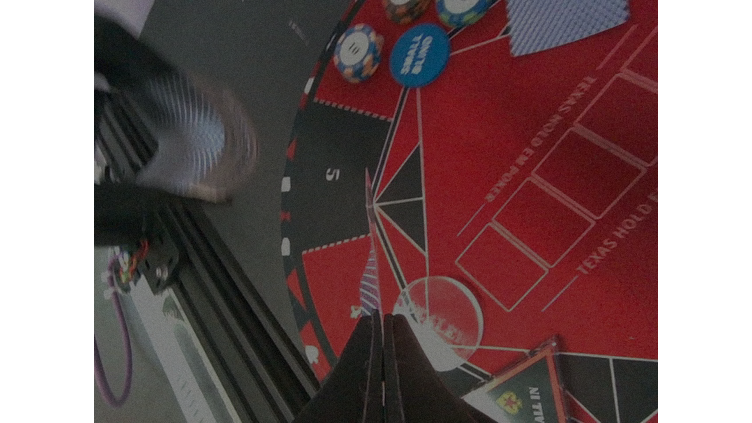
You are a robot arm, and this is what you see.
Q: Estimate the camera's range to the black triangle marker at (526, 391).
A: It's roughly 7.7 in from the lens.
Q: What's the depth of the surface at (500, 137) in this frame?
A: That's 8.9 in.
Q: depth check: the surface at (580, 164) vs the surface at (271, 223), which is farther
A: The more distant is the surface at (271, 223).
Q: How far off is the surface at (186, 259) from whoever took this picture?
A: It's roughly 15.5 in from the lens.
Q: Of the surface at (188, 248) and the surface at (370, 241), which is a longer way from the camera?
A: The surface at (188, 248) is deeper.
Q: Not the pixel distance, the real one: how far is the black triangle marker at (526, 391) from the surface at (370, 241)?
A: approx 5.6 in
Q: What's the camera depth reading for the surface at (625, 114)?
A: That's 7.5 in.
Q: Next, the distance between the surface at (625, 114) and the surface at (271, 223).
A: They're about 11.1 in apart.
